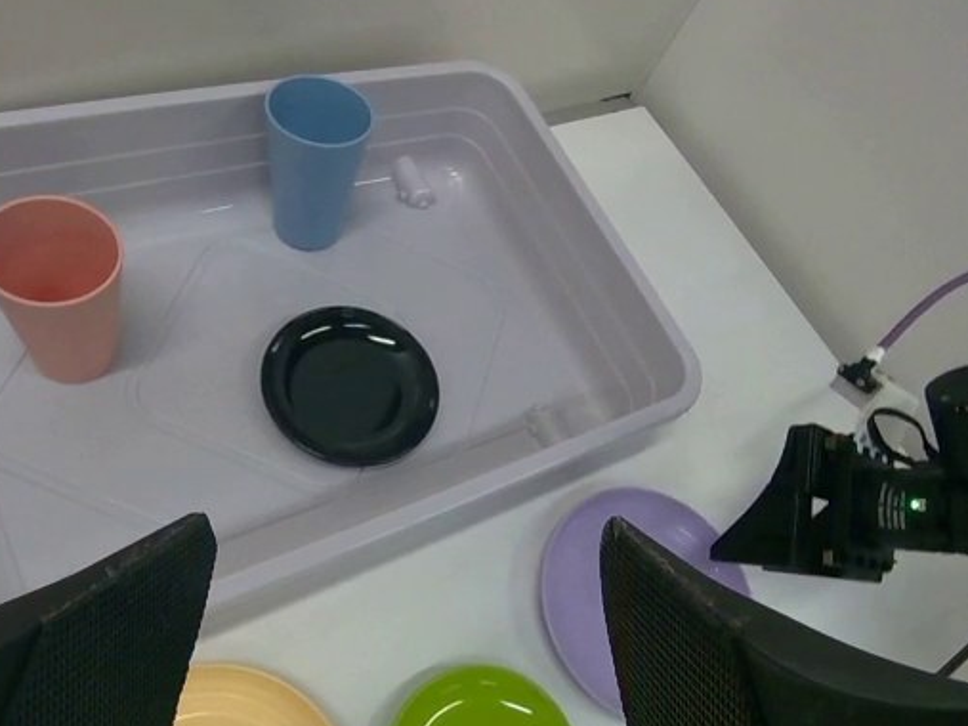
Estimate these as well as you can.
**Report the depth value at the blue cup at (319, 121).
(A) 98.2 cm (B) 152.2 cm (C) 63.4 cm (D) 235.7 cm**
C

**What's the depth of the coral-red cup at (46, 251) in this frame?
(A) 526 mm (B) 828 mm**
A

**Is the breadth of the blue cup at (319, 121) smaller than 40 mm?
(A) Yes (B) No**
B

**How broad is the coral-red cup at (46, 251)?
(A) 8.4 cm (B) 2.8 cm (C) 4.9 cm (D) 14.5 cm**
A

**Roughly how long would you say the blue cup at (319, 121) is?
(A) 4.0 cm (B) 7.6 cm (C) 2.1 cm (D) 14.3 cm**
D

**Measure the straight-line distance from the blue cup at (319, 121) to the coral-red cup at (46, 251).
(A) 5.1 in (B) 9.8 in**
B

